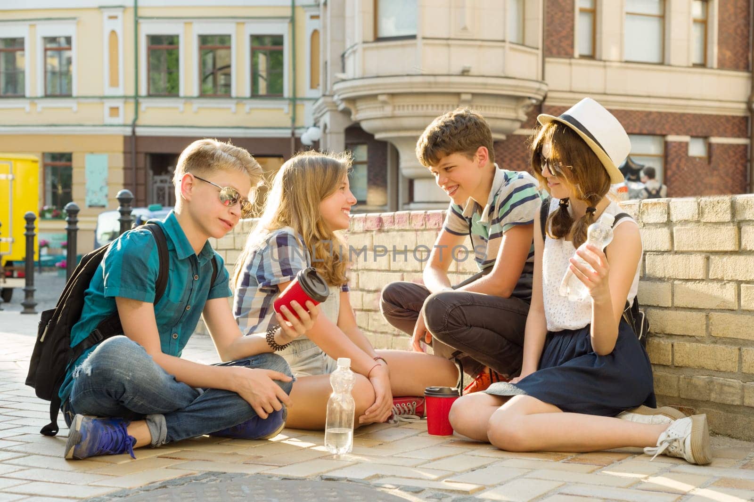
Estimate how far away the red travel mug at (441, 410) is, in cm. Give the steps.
Edge pixels: (441, 386), (441, 436)
Physical size ≈ 23.3 cm
Size in the image = 436 − 386 = 50 px
Focal length ≈ 920 px
Distance = focal length × physical size ÷ size in the image = 920 × 23.3 ÷ 50 = 428.7 cm
